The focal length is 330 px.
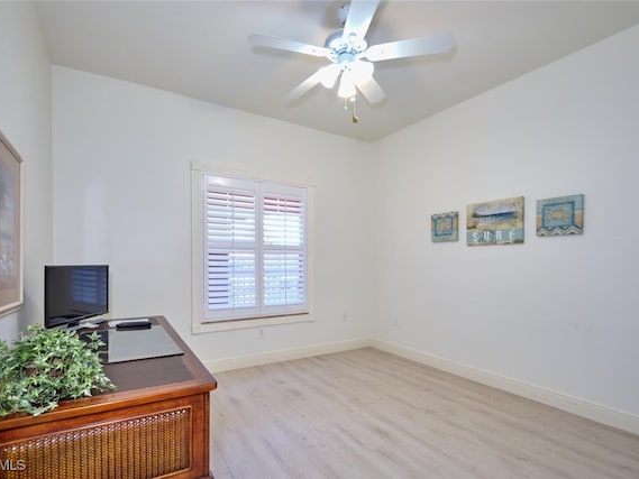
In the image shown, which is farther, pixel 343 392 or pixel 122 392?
pixel 343 392

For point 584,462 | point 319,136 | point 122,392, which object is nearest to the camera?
point 122,392

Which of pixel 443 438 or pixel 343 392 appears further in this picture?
pixel 343 392

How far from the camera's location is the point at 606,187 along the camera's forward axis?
2.52 meters

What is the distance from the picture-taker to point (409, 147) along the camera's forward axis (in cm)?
412

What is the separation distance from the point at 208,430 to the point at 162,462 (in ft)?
0.52

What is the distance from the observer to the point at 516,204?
303 cm

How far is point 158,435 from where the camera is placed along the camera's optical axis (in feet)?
3.42

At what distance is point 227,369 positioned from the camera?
136 inches

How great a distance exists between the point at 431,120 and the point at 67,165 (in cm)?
366

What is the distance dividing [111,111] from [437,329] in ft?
12.8

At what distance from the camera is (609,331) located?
2480 mm

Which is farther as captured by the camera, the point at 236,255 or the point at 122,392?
the point at 236,255

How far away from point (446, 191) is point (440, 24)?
174 centimetres

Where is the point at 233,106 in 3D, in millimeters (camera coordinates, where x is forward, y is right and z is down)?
(3534, -934, -1432)

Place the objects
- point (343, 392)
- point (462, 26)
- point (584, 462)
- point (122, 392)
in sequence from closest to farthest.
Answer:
point (122, 392), point (584, 462), point (462, 26), point (343, 392)

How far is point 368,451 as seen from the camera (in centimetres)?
207

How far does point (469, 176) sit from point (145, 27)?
3099 millimetres

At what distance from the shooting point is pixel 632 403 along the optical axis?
92.8 inches

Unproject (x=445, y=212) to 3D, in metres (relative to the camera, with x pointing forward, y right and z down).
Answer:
(3.65, 1.35, -0.29)

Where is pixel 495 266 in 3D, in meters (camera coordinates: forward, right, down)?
(3.18, 1.65, 0.25)

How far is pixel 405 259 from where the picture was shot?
412 centimetres

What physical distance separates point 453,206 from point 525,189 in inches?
28.3
